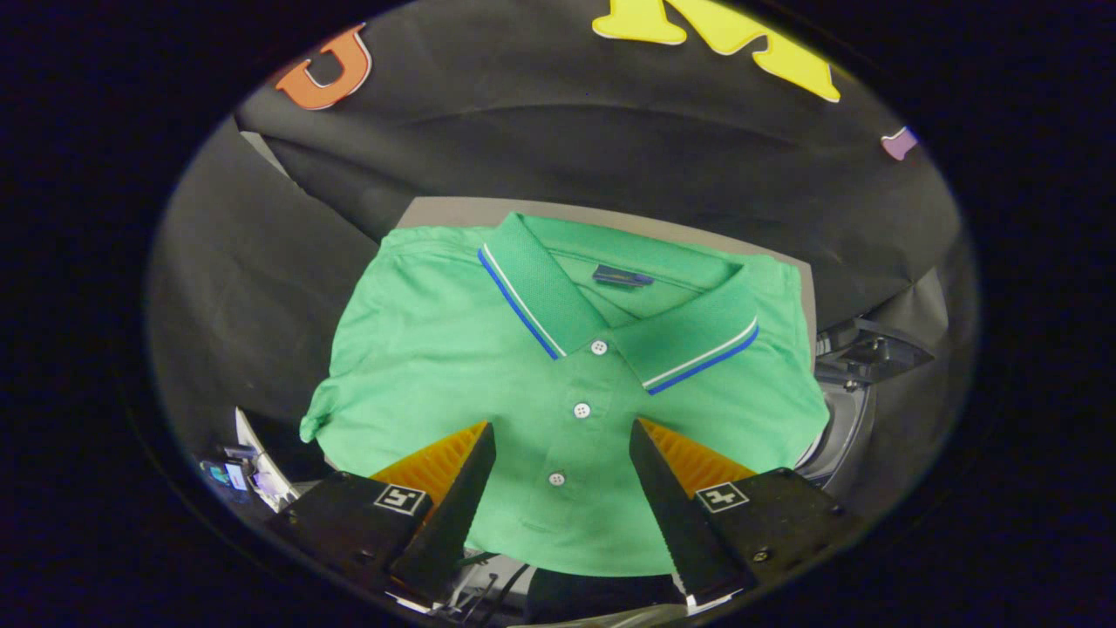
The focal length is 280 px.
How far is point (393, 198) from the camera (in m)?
0.588
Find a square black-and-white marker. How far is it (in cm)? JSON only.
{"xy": [400, 499], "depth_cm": 5.4}
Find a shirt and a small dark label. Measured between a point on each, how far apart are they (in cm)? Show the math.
Shirt: at (488, 384), depth: about 14.1 cm
Small dark label: at (622, 277), depth: about 14.5 cm
Difference across the image: about 9.5 cm
Depth difference = 14.5 - 14.1 = 0.4 cm
Total distance = sqrt(difference across the image^2 + depth difference^2) = sqrt(9.5^2 + 0.4^2) = 9.5 cm
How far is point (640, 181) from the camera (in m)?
0.509
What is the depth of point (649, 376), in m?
0.128
